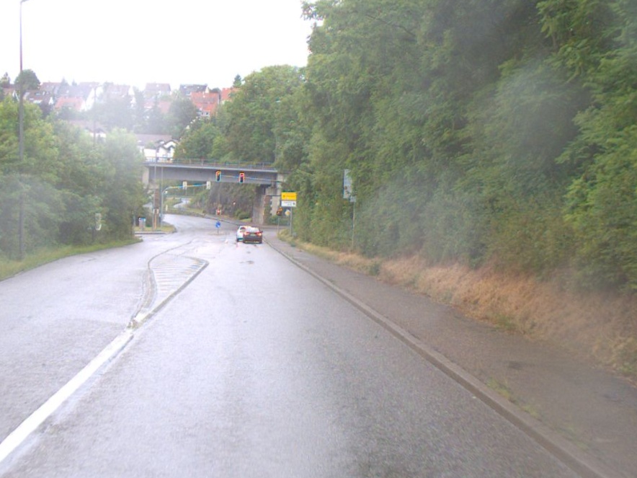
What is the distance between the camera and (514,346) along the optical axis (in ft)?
50.3

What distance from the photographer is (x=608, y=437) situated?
28.0ft

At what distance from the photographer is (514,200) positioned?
21862 mm

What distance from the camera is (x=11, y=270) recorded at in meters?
36.8

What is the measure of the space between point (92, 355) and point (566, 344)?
659 cm

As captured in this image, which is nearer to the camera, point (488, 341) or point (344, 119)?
point (488, 341)

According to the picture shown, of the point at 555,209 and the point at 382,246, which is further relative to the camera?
the point at 382,246

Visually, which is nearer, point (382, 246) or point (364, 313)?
point (364, 313)

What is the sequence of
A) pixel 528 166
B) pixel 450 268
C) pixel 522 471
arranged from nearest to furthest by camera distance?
pixel 522 471, pixel 528 166, pixel 450 268

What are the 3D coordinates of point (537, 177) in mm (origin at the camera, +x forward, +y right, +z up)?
(23329, 4347, 1166)

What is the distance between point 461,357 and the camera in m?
13.2

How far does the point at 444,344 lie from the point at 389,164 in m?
24.8

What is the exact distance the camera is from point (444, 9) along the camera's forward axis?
27.4 m

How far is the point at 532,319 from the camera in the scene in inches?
736

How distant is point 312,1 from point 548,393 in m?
22.4

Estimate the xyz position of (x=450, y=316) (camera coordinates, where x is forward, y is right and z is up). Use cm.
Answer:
(1983, 223, -126)

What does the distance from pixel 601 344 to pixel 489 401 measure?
4925mm

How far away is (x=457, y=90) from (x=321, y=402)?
21.8m

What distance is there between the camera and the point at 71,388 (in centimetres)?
1075

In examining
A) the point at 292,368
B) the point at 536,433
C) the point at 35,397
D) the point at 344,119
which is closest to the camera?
the point at 536,433

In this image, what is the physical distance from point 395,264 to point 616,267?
21.2 m

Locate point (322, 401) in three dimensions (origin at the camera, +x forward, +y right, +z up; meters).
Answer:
(10.39, 0.03, -1.38)

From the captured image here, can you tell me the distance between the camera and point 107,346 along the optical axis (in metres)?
14.3
